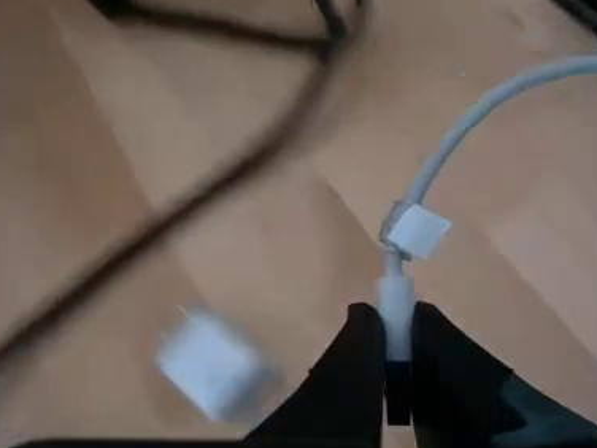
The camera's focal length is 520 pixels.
Query: Looking at the small white charger block at <213, 364>, how wide is it? Answer in meters. A rough figure will do. Digits only.
Result: 0.05
Query: distance from camera to the small white charger block at <213, 364>? Answer in meters. A rough figure will do. Digits only.
Result: 0.22
